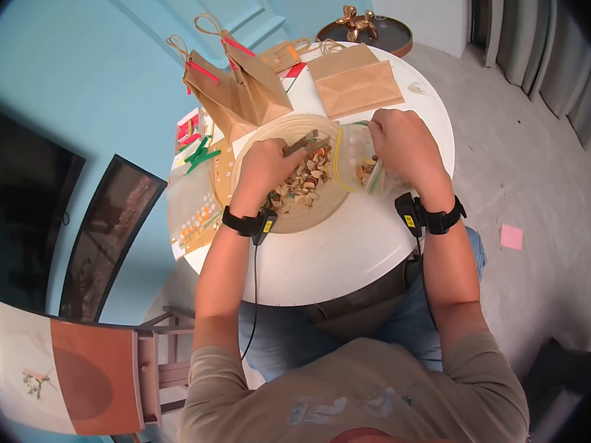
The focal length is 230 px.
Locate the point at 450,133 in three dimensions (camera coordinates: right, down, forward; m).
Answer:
(0.360, -0.199, 0.405)

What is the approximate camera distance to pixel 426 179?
0.803 ft

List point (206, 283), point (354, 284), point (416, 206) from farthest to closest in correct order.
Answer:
point (354, 284) > point (206, 283) > point (416, 206)

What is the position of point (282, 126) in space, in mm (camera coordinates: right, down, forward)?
(-31, -239, 540)

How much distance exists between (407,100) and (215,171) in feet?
1.872

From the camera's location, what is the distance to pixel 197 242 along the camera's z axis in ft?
1.910

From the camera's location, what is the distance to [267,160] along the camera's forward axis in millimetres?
378

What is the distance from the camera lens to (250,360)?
0.526 metres

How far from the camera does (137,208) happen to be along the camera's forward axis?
1.011m

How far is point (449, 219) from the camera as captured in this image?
0.252 m

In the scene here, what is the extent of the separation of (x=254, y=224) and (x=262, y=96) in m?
0.380

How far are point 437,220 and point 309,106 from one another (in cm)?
47.6

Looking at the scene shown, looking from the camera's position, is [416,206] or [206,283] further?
[206,283]

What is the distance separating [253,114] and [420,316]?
684 mm

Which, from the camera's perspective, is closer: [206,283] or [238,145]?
[206,283]

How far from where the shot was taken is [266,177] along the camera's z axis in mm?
379

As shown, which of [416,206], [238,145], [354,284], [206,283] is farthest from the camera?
[238,145]

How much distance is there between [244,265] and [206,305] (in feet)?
0.344

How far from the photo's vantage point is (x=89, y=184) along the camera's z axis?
71.6cm

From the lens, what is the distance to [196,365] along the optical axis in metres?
0.279

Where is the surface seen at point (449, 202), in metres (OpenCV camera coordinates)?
(0.198, -0.024, 0.243)

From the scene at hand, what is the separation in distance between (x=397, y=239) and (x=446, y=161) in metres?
0.209
